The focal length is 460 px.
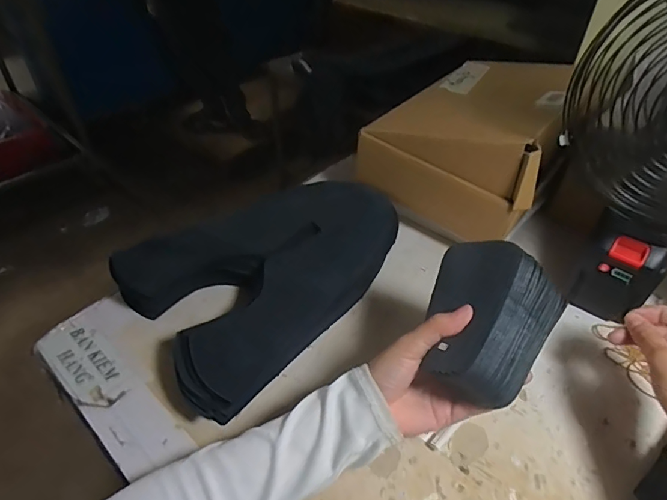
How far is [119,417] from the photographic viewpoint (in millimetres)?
416

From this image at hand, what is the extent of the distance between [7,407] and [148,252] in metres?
1.215

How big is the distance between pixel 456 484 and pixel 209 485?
0.198 m

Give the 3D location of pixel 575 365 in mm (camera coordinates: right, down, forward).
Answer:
(244, 116, 461)

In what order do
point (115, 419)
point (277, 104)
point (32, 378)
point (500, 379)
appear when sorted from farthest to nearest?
point (277, 104)
point (32, 378)
point (115, 419)
point (500, 379)

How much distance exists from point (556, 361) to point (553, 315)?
6.01 inches

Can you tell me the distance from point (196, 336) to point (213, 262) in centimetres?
9.5

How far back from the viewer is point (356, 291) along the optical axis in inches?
19.44

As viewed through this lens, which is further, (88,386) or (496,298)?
(88,386)

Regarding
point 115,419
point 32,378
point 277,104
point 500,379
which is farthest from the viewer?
point 277,104

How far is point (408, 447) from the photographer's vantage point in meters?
0.396

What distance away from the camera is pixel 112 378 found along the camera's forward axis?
44.4cm

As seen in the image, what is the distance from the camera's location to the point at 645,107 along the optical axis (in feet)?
1.189

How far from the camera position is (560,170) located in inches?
23.43

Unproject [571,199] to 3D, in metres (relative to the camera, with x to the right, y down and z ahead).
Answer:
(0.311, -0.066, 0.597)

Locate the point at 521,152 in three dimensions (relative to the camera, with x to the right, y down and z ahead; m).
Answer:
(0.183, -0.094, 0.444)

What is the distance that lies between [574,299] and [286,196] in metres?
0.345

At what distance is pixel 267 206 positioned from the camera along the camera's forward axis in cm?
54.2

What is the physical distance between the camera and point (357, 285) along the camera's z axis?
1.602 feet

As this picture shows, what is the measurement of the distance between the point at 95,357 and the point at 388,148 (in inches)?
15.21

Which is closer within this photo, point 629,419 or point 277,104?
point 629,419

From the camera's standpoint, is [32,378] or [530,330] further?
[32,378]

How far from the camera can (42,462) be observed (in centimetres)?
130.2
